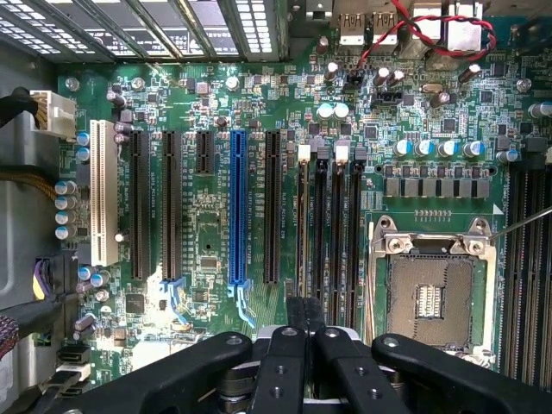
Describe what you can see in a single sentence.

A black gripper reaches in from the bottom of the view over a green computer motherboard with rows of expansion and memory slots, an empty CPU socket on the right, and cables along the left side.

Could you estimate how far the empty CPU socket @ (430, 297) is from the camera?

0.202 m

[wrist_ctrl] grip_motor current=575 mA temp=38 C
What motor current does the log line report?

575 mA

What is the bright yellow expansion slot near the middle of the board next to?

The brightly coloured slot near the middle is blue, not yellow, and it sits among black slots.

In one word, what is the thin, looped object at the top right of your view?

Wire

